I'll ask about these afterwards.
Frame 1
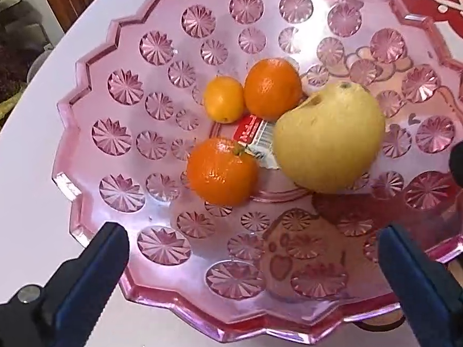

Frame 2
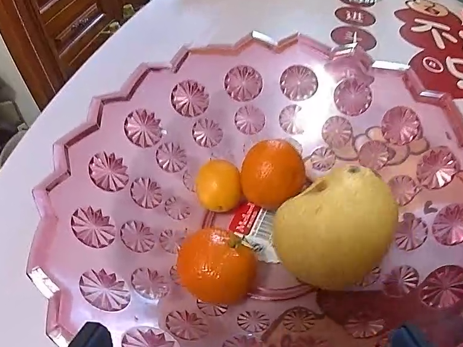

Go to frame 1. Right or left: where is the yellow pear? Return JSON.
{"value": "right"}
